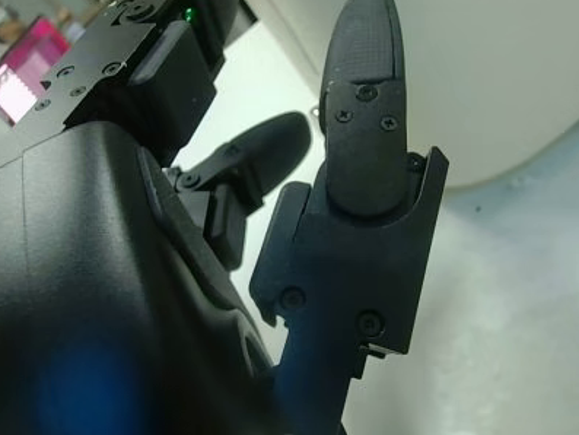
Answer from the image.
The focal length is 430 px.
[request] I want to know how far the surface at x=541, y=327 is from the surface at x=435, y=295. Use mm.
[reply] 37 mm
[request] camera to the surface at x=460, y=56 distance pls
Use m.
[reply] 0.146 m
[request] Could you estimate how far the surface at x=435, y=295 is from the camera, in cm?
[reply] 16.1 cm
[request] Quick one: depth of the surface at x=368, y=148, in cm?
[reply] 8.5 cm
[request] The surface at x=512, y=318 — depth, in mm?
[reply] 138 mm
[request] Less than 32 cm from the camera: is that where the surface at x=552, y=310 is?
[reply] yes
